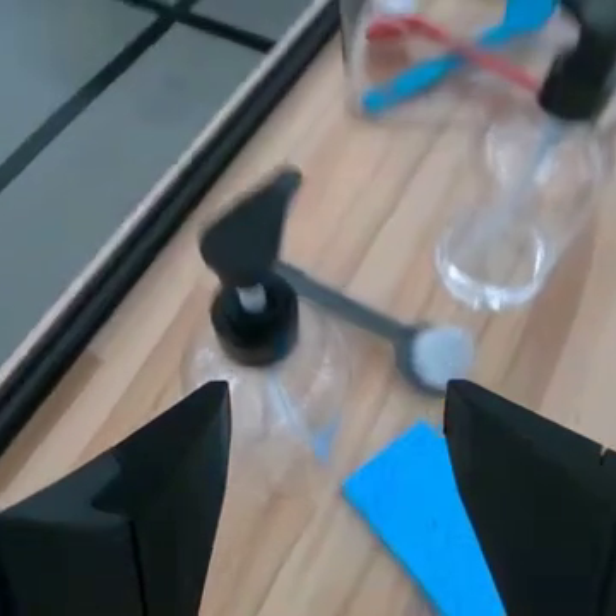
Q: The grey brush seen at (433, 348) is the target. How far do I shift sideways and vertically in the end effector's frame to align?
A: right: 7.2 centimeters, down: 7.5 centimeters
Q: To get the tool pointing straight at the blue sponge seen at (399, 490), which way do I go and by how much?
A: right: 4.9 centimeters, down: 14.1 centimeters
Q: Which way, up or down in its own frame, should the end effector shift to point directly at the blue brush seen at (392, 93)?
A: up
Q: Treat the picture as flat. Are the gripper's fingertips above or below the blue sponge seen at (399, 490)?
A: above
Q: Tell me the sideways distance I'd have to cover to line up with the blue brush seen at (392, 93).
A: right: 7.2 centimeters
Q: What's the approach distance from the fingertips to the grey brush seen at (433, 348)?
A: 20.2 centimeters
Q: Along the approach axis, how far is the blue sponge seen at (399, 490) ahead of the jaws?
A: 15.8 centimeters
